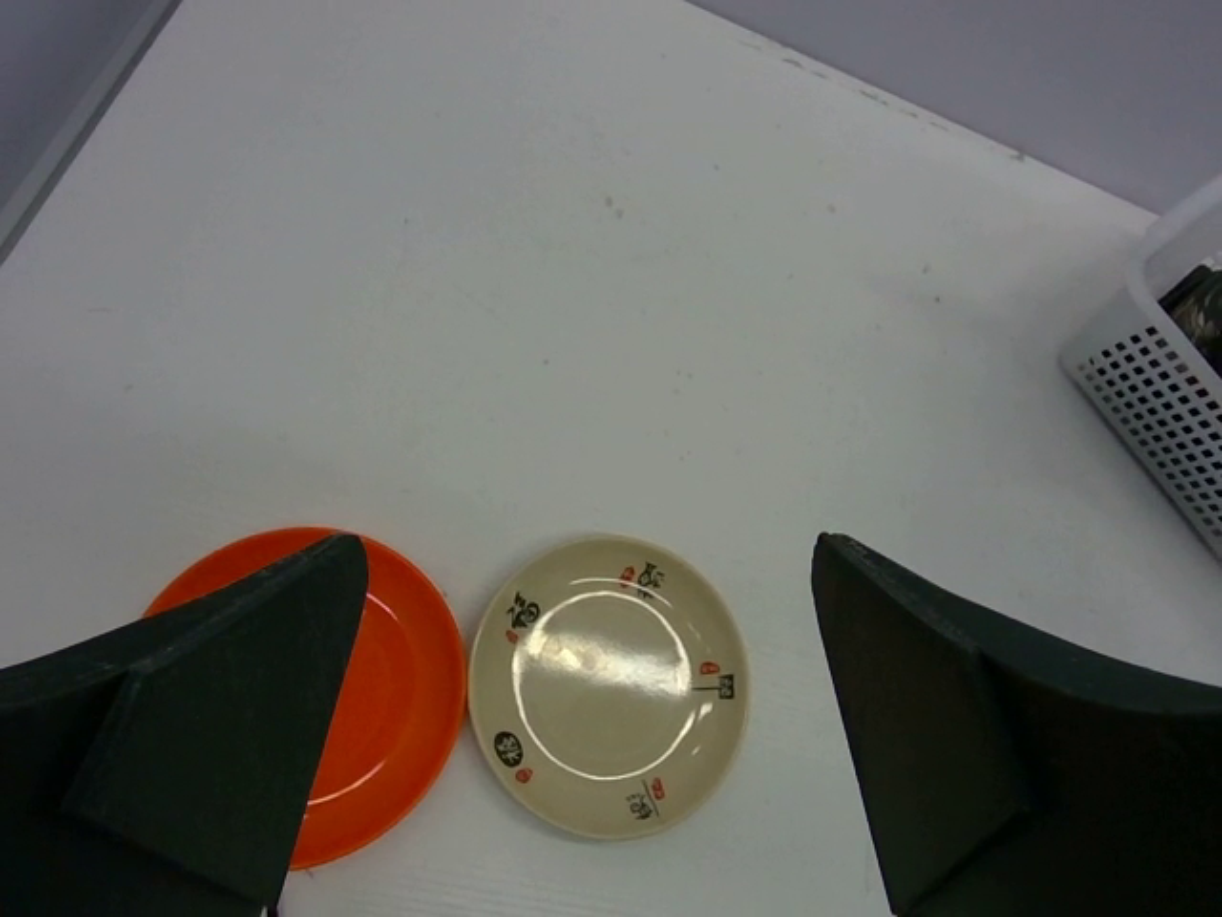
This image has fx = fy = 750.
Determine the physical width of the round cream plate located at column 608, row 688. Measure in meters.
0.148 meters
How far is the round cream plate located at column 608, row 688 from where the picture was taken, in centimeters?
39.1 centimeters
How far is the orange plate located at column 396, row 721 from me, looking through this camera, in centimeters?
35.2 centimeters
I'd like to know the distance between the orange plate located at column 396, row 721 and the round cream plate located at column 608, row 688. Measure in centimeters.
10.8 centimeters
